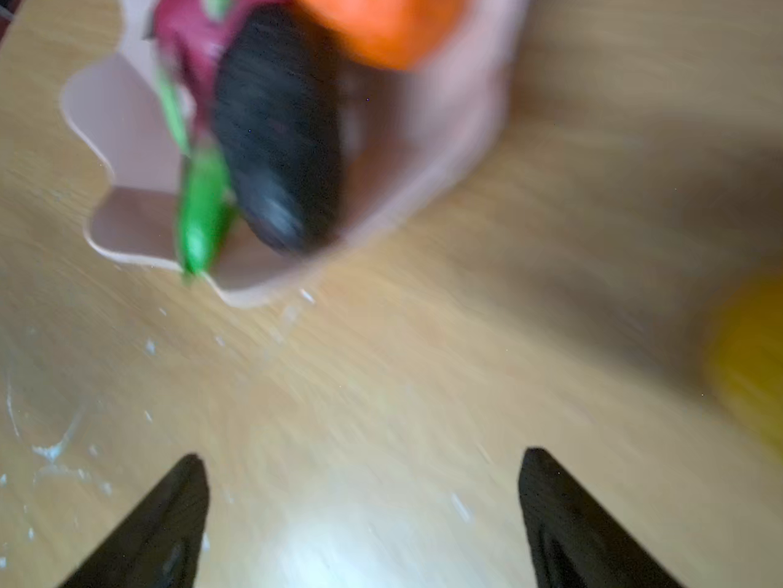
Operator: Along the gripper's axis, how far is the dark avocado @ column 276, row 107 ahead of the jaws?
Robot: That'd be 0.074 meters.
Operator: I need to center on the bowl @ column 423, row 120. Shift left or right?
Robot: Hmm, right.
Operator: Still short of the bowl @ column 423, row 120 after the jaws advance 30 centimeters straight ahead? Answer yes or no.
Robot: no
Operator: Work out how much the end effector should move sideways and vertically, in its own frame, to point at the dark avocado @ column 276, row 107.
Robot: You'd move 0.025 meters left and 0.064 meters up.
